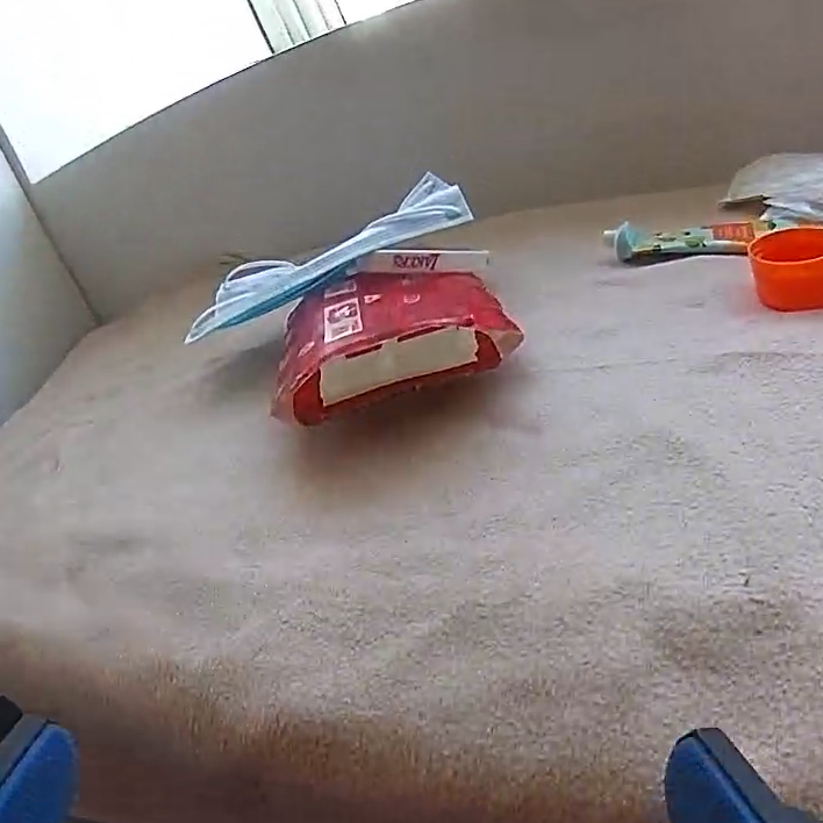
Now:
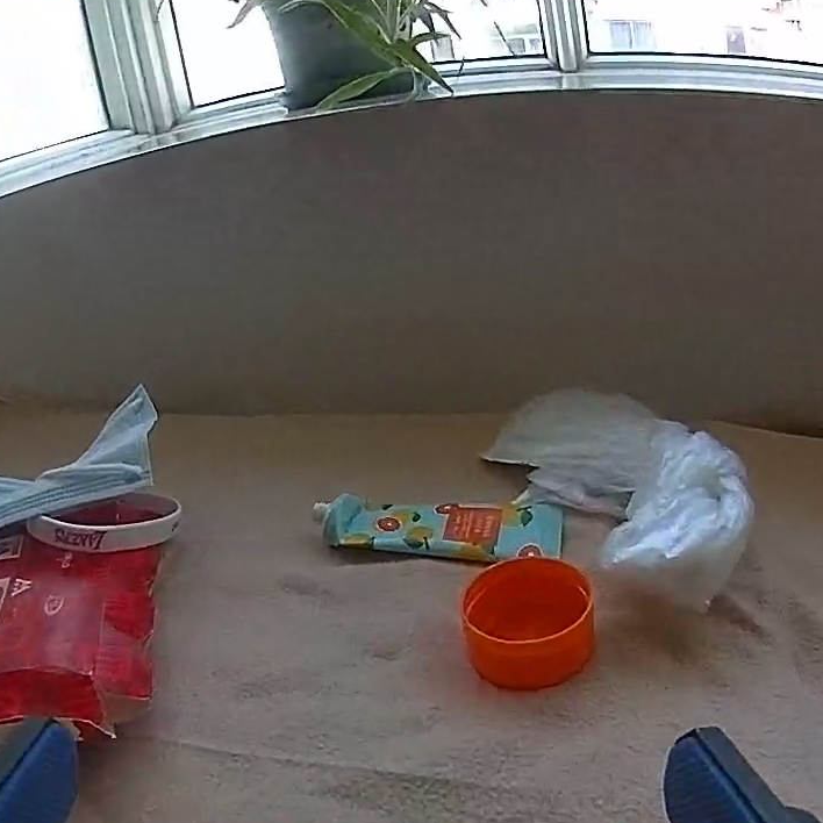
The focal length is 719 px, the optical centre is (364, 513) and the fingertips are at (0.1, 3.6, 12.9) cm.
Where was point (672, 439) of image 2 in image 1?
out of view
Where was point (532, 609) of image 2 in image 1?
[801, 250]
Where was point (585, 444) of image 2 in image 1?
[802, 176]
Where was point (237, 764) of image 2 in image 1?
[606, 370]
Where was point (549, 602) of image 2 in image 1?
[811, 246]
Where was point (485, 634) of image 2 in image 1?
[773, 262]
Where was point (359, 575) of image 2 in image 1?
[655, 270]
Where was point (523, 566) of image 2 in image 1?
[783, 234]
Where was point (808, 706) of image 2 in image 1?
out of view
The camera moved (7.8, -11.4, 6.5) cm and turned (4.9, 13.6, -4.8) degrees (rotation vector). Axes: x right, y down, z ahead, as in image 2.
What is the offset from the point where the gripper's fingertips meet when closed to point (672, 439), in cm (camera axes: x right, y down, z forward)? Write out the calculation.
Match in image 1: out of view, so can't triangulate
Estimated depth ≈ 29.2 cm
Right of the camera ≈ 13.4 cm
Down from the camera ≈ -3.2 cm
From the fingertips = (right, down, depth) − fingertips = (13.4, -3.2, 29.2) − (0.1, 3.6, 12.9) = (13.3, -6.8, 16.3) cm
Between the fingers? no
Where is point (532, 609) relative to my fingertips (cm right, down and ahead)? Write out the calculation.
Match in image 1: (801, 250)
Lens distortion: too large to triangulate
Estimated depth ≈ 26.9 cm
Right of the camera ≈ 6.5 cm
Down from the camera ≈ 3.7 cm
From the fingertips = (right, down, depth) − fingertips = (6.5, 3.7, 26.9) − (0.1, 3.6, 12.9) = (6.4, 0.1, 14.0) cm
Between the fingers? no
